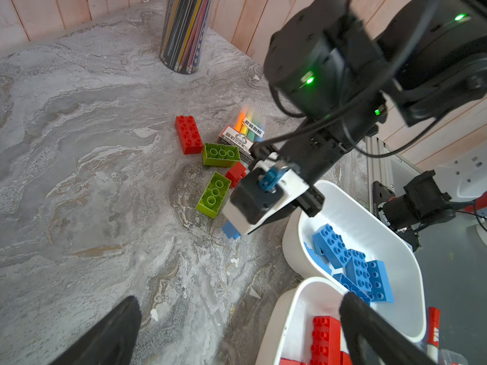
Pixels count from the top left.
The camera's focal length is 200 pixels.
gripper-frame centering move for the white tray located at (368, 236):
258 mm right / 171 mm down
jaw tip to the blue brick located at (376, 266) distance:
378 mm
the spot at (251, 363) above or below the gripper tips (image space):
below
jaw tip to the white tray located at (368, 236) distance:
401 mm
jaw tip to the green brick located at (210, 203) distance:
217 mm
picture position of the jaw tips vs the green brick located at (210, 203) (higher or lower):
lower
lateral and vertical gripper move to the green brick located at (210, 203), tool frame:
40 mm left / 68 mm down
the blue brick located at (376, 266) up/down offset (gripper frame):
195 mm down
